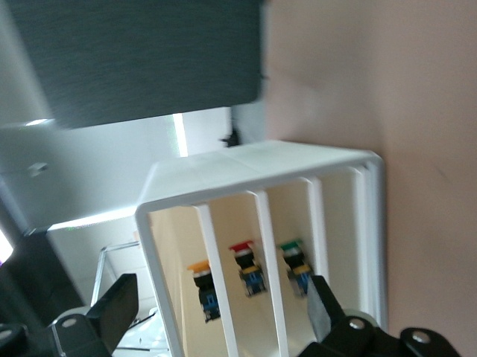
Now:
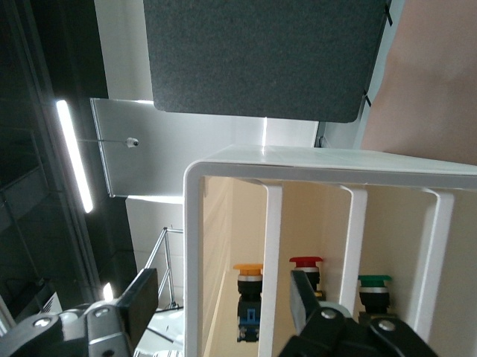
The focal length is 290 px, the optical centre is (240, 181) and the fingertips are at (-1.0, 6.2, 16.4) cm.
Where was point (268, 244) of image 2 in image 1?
[208, 245]
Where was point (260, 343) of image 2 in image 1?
[222, 317]
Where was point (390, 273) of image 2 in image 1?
[298, 234]
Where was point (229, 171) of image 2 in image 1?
[166, 204]
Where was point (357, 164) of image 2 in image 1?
[255, 172]
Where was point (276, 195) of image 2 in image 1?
[204, 210]
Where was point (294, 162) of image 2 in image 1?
[211, 183]
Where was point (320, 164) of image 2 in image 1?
[230, 180]
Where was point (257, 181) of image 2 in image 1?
[188, 205]
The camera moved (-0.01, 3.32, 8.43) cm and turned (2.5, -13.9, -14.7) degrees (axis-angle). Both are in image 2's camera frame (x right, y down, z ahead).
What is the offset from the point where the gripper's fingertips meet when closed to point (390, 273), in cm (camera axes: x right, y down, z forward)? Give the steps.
Match in image 1: (298, 234)
Lens distortion: small
With the camera's turn undone = (298, 234) rotated by (-2.5, 13.9, 14.7) degrees = (358, 275)
Disparity in x = 358 - 390 = -32 px
Pixels from centre = 358 - 240 = 118 px
Depth = (focal length * move right - pixels from centre * move ahead) / disparity = (290 * (-0.01) - 118 * 8.43) / (-32) = (-2.9 - 994.74) / (-32) = -997.64 / (-32) = 31.2 cm
Right of the camera: about 16.3 cm
Down from the camera: about 10.0 cm
Offset = (right, down, depth) - fingertips = (16.3, 10.0, 31.2) - (-1.0, 6.2, 16.4) = (17.3, 3.8, 14.8) cm
Between the fingers? no
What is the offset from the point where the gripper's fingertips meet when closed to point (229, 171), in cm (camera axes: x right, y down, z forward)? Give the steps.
Match in image 1: (166, 204)
Lens distortion: small
With the camera's turn undone = (166, 204) rotated by (-2.5, 13.9, 14.7) degrees = (232, 206)
Disparity in y = 206 - 171 = 35 px
Pixels from centre = 206 - 181 = 25 px
Depth = (focal length * move down - pixels from centre * move ahead) / disparity = (290 * 3.32 - 25 * 8.43) / 35 = (962.8 - 210.75) / 35 = 752.05 / 35 = 21.5 cm
Right of the camera = (x - centre x) * depth / focal length = (229 - 240) * 21.5 / 290 = -0.8 cm
Down from the camera = (y - centre y) * depth / focal length = (171 - 181) * 21.5 / 290 = -0.7 cm
Offset = (right, down, depth) - fingertips = (-0.8, -0.7, 21.5) - (-1.0, 6.2, 16.4) = (0.2, -6.9, 5.1) cm
Between the fingers? no
